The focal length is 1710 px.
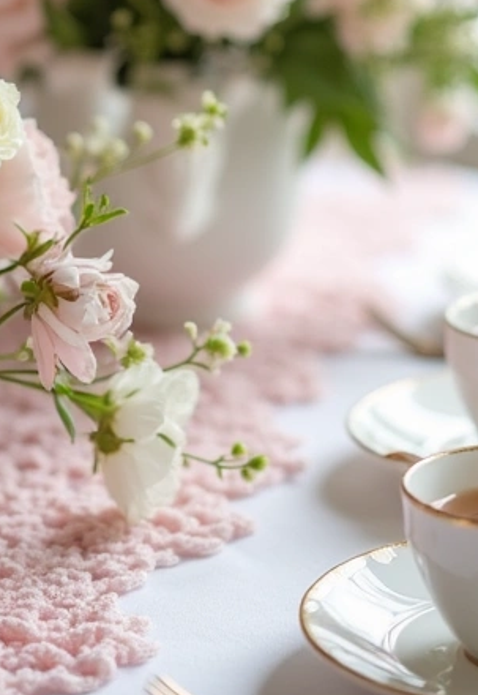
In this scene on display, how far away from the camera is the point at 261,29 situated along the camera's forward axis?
120 centimetres

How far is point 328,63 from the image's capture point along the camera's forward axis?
1287mm

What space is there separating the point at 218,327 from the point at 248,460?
0.36 feet

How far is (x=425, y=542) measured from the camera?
75 centimetres

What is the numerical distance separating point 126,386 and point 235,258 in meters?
0.42

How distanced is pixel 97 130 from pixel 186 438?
229mm

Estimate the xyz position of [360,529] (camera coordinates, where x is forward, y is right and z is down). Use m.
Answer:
(0.96, 0.07, 0.10)

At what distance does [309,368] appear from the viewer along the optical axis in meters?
1.23

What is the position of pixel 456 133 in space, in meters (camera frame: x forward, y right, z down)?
(1.55, 0.20, -0.19)

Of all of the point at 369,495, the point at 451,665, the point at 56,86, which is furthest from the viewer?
the point at 56,86

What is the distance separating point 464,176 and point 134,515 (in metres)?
0.99

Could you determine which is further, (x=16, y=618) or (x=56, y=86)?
(x=56, y=86)

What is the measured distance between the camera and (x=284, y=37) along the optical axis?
130cm

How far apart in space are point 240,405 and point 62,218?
0.98 ft

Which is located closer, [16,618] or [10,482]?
[16,618]

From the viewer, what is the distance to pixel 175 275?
4.26 ft

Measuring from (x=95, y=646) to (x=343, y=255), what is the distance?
2.55ft

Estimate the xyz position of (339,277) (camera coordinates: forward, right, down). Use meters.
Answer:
(1.47, 0.09, -0.06)

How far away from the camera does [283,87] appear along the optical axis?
1.28 meters

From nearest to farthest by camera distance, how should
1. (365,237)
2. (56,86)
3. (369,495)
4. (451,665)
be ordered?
(451,665)
(369,495)
(56,86)
(365,237)

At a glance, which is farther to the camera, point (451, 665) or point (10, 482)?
point (10, 482)

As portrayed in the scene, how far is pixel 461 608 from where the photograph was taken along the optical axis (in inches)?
29.4

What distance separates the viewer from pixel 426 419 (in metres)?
1.09
